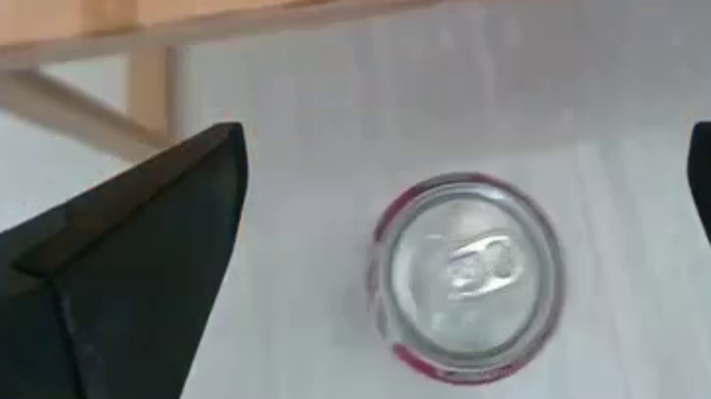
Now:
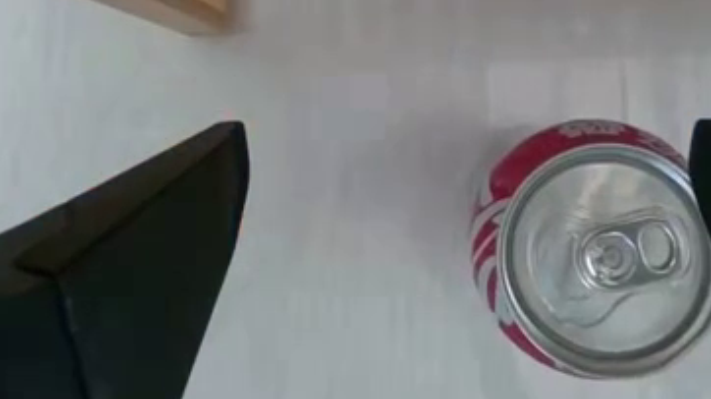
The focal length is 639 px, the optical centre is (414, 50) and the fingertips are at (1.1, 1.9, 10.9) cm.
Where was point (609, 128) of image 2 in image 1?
[462, 175]
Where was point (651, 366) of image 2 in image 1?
[507, 358]
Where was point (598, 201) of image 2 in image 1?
[451, 230]
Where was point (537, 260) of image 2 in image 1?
[410, 284]
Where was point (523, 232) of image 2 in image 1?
[398, 264]
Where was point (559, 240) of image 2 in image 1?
[425, 265]
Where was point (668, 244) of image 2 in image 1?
[510, 259]
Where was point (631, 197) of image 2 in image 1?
[477, 224]
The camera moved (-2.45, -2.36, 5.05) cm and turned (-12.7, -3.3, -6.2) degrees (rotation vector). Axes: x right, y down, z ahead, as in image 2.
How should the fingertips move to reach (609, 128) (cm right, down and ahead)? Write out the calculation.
In image 1: (462, 175)
Lens distortion: small
Without the rotation = (462, 175) rotated by (12.7, 3.3, 6.2) degrees = (492, 39)
Shift in x = 492 − 609 = -117 px
Pixels from centre = 492 − 414 = 78 px
Depth = (focal length × move right − pixels from centre × move ahead) / shift = (639 × (-2.45) − 78 × 5.05) / (-117) = (-1565.55 − 393.9) / (-117) = -1959.45 / (-117) = 16.7 cm
Right of the camera = (x − centre x) × depth / focal length = (609 − 414) × 16.7 / 639 = 5.1 cm
Down from the camera = (y − centre y) × depth / focal length = (128 − 50) × 16.7 / 639 = 2.0 cm
From the fingertips = (right, down, depth) − fingertips = (5.1, 2.0, 16.7) − (1.1, 1.9, 10.9) = (4.0, 0.1, 5.8) cm
If I closed now, would that point be between the fingertips? no
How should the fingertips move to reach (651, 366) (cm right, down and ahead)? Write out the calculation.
In image 1: (507, 358)
Lens distortion: small
Without the rotation = (507, 358) rotated by (12.7, 3.3, 6.2) degrees = (512, 209)
Shift in y = 209 − 366 = -157 px
Pixels from centre = 209 − 50 = 159 px
Depth = (focal length × move down − pixels from centre × move ahead) / shift = (639 × (-2.36) − 159 × 5.05) / (-157) = (-1508.04 − 802.95) / (-157) = -2310.99 / (-157) = 14.7 cm
Right of the camera = (x − centre x) × depth / focal length = (651 − 414) × 14.7 / 639 = 5.5 cm
Down from the camera = (y − centre y) × depth / focal length = (366 − 50) × 14.7 / 639 = 7.3 cm
From the fingertips = (right, down, depth) − fingertips = (5.5, 7.3, 14.7) − (1.1, 1.9, 10.9) = (4.4, 5.4, 3.8) cm
If I closed now, would that point be between the fingertips? no
